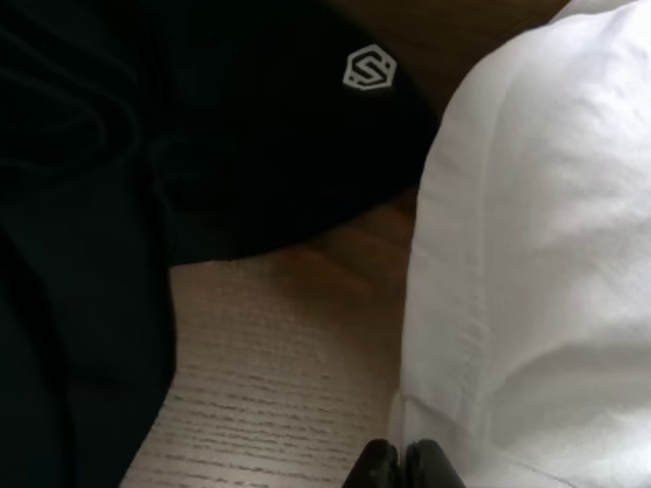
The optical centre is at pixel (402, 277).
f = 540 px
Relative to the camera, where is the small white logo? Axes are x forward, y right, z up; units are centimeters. 19.0, -1.1, 7.6
